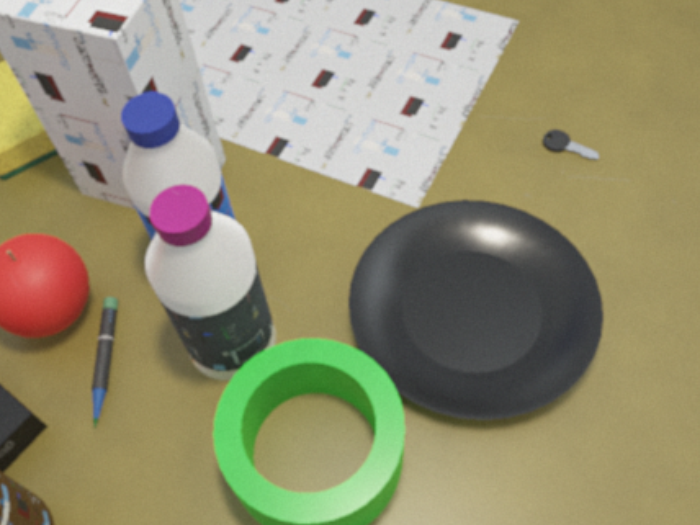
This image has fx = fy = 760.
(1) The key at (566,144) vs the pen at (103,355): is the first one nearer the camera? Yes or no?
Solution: No.
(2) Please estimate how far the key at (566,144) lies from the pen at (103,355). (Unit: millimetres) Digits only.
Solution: 364
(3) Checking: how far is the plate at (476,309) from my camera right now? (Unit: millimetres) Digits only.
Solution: 503
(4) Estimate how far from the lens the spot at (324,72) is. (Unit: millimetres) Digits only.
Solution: 629
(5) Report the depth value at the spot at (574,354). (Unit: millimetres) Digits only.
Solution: 473
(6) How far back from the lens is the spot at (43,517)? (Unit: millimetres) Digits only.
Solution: 423
